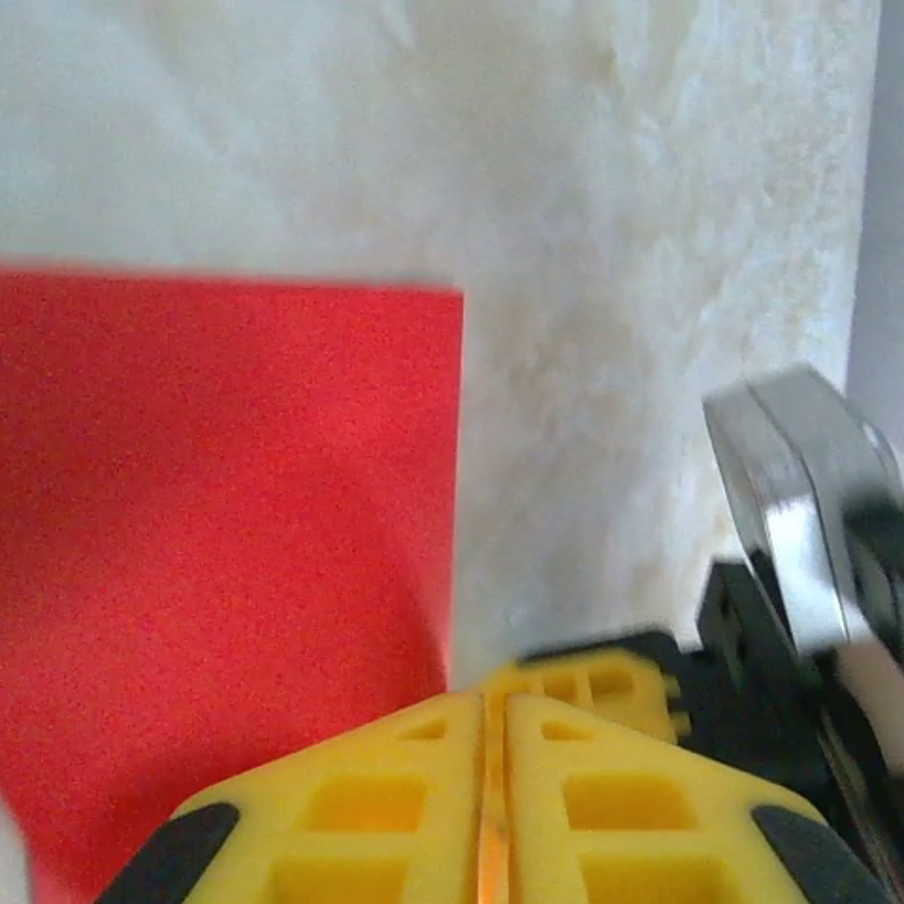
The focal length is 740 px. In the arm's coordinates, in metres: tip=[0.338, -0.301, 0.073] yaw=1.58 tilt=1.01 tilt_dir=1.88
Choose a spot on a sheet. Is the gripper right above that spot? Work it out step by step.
Sheet: pixel (200, 547)
Going straight down, the gripper lands at: (214, 623)
Gap right in the picture: about -0.002 m
Gap up in the picture: about 0.014 m
Picture right, in the arm's axes = (cos(yaw), sin(yaw)) = (cos(1.58), sin(1.58)) = (-0.009, 1.000)
Picture up, in the arm's axes = (-sin(yaw), cos(yaw)) = (-1.000, -0.009)
Move = gap right * picture right + gap up * picture up = -0.002 * (-0.009, 1.000) + 0.014 * (-1.000, -0.009) = (-0.014, -0.002) m
Goal = tip + move = (0.338, -0.301) + (-0.014, -0.002) = (0.324, -0.303) m
Distance to move = sqrt((-0.014)^2 + (-0.002)^2) = 0.014 m
Lined up (within 0.02 m)? 0.014 < 0.02, so yes
